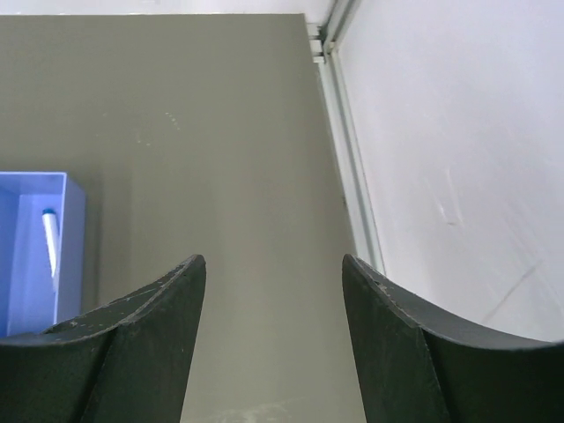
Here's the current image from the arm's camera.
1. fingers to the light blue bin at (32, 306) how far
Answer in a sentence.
I'd put it at 35.5 centimetres.
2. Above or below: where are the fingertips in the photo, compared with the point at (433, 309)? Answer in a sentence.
In the photo, the fingertips are above the point at (433, 309).
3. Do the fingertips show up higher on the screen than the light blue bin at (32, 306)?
Yes.
